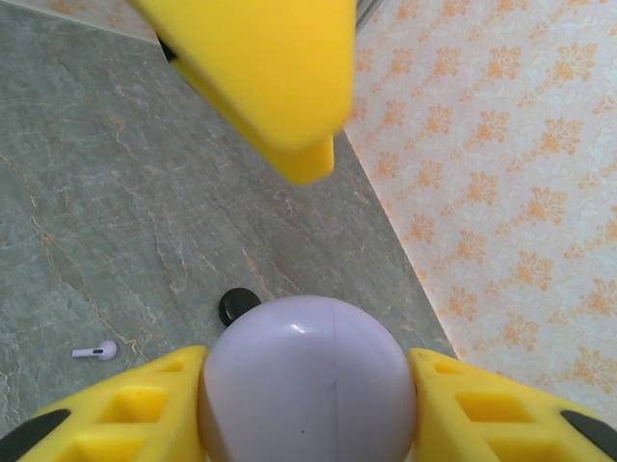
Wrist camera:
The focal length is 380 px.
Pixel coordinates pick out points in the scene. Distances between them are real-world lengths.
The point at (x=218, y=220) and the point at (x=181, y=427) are 42.2 centimetres apart.
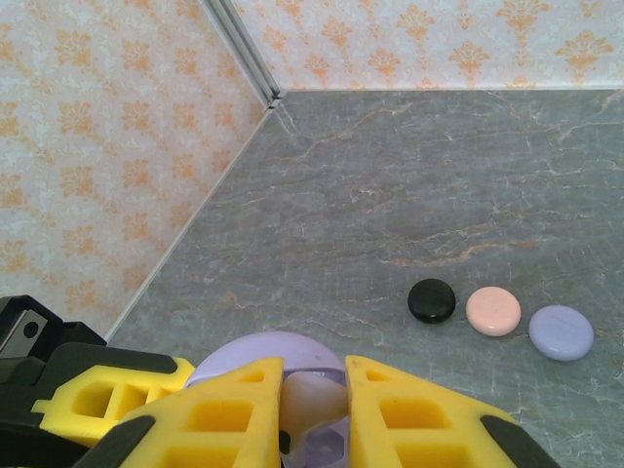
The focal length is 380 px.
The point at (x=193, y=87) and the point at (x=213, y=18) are 13.5 centimetres apart.
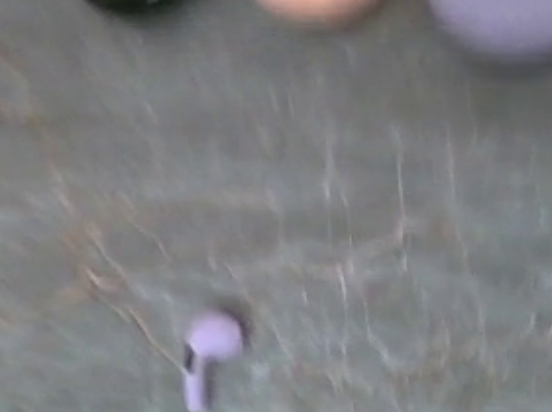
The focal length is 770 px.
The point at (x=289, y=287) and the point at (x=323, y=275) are 1.1 centimetres apart.
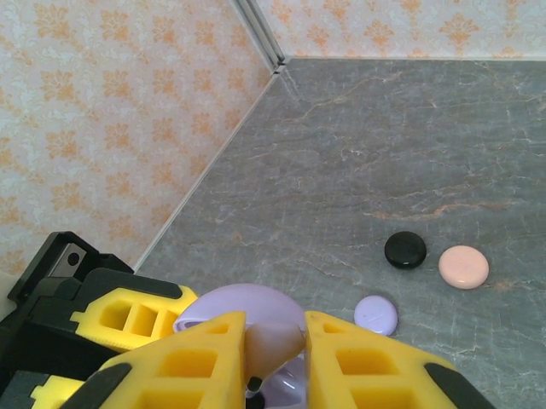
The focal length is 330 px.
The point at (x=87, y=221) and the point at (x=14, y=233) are 11.3 centimetres apart.
